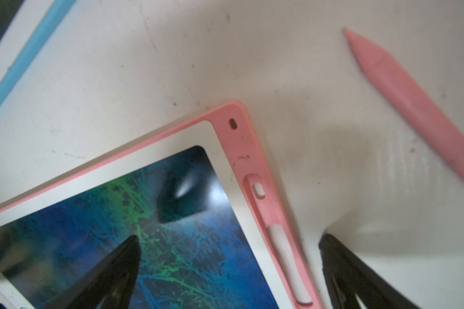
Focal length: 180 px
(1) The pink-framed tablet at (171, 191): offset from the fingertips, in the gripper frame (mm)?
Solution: left by 31 / up by 22 / forward by 16
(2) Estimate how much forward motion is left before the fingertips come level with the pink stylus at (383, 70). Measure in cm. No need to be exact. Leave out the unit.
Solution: 1
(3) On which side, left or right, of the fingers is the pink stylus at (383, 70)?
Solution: right
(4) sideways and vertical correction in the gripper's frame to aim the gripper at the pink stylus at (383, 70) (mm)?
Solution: right by 58 / up by 81
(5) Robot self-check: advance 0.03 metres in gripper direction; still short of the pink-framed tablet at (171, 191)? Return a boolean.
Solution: False
